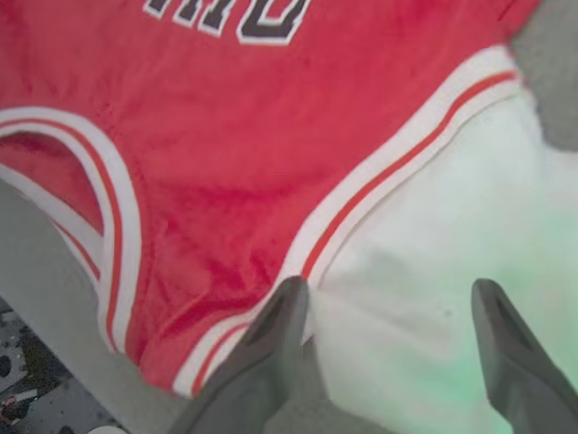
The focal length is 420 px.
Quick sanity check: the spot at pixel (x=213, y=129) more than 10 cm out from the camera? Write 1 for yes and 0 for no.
1

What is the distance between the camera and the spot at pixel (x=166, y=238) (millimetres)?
202 mm

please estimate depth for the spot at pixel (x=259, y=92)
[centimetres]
19.9 cm

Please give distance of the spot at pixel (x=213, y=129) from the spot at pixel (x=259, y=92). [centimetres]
2.8 cm

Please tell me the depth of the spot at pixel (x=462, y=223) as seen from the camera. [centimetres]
14.1 cm

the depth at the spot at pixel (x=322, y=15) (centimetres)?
18.3 cm

